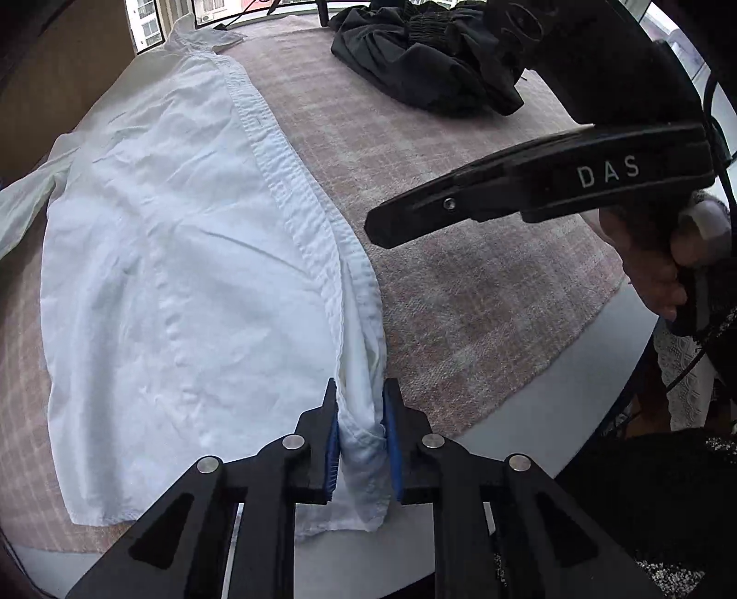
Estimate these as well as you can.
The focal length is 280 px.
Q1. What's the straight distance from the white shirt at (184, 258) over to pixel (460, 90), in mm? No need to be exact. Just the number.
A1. 287

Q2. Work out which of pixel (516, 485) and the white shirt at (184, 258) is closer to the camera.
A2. pixel (516, 485)

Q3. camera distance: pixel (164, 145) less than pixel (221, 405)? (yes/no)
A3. No

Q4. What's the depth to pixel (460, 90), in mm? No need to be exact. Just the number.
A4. 207

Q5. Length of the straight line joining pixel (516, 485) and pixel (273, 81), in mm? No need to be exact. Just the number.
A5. 355

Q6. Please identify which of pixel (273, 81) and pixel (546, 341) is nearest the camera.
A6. pixel (546, 341)

